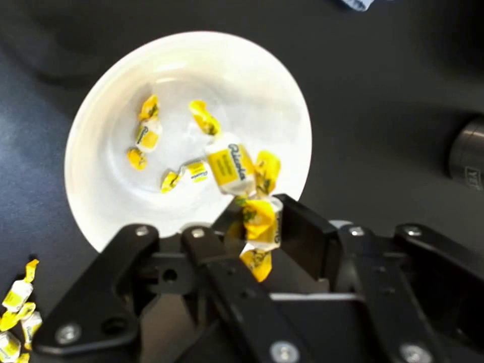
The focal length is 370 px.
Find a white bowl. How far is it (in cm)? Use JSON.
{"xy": [205, 66], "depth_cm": 25.4}
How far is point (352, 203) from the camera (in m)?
0.40
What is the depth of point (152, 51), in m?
0.20
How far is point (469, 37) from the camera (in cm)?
37.8
